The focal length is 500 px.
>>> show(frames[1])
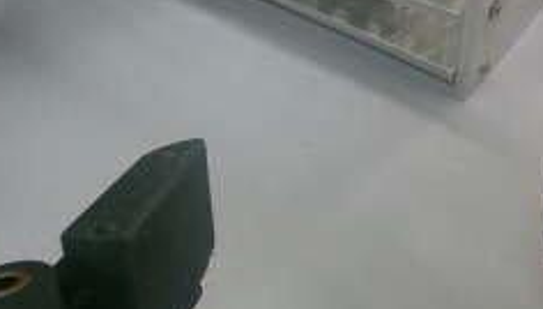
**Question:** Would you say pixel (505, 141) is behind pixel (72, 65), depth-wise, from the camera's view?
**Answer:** Nope

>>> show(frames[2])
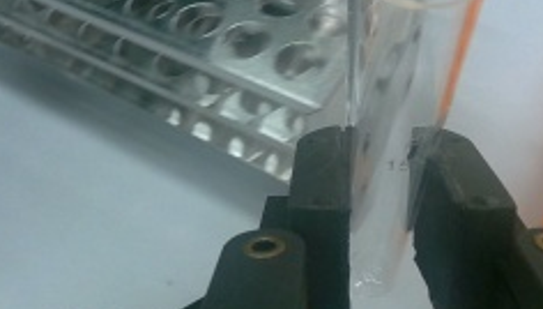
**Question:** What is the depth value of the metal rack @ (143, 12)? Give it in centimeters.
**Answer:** Approximately 20.6 cm.

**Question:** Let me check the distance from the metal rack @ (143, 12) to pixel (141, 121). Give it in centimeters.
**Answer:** Around 8.0 cm.

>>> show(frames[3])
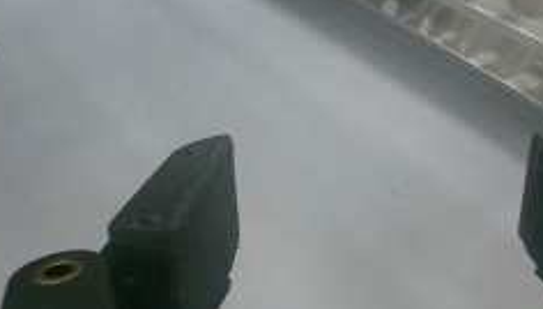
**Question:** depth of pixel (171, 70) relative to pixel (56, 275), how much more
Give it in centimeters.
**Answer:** 18.1 cm more distance.

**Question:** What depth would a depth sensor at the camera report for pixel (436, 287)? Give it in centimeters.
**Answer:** Around 16.9 cm.

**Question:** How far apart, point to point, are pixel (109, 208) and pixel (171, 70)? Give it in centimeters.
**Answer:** Somewhere around 7.4 cm.

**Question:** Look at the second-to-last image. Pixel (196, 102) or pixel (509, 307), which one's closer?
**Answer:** Pixel (509, 307) is closer.

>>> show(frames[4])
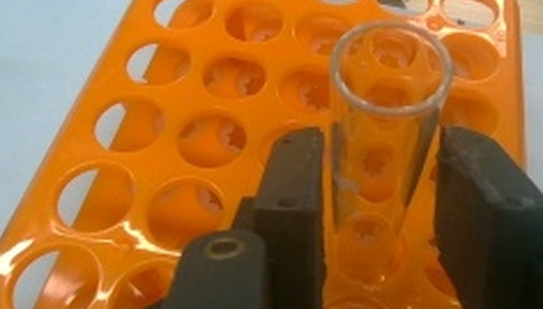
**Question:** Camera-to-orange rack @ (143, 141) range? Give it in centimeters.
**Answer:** Estimated at 13.7 cm.

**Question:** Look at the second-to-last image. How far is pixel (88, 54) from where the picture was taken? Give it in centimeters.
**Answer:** It's 27.4 cm away.

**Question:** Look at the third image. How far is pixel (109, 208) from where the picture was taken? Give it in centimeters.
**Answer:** I'd say 22.0 cm.

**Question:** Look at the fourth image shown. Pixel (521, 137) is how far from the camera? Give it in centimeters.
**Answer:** Roughly 13.2 cm.

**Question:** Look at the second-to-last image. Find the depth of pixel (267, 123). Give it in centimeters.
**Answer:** Roughly 22.4 cm.

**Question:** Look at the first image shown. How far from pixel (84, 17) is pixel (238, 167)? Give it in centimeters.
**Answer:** Around 16.0 cm, point to point.

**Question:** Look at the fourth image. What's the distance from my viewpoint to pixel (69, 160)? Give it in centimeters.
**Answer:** 13.4 cm, roughly.

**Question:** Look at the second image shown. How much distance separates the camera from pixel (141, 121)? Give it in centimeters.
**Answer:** It's roughly 27.4 cm from the lens.

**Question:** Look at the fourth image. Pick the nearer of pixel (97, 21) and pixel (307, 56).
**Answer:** Pixel (307, 56) sits closer.

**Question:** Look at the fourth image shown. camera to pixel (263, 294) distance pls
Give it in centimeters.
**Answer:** Roughly 6.3 cm.

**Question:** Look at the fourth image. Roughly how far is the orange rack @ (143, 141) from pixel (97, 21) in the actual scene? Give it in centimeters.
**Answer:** Around 11.5 cm, point to point.

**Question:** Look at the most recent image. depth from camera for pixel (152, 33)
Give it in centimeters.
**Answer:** About 15.8 cm from the camera.

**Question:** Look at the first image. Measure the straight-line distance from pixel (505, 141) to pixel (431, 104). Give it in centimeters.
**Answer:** It comes to 3.7 cm.

